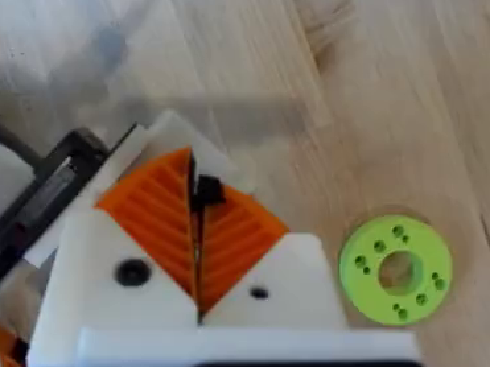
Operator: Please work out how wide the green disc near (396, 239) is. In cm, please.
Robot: Maybe 9.2 cm.
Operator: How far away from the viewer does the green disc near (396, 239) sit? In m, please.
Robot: Roughly 0.383 m from the viewpoint.
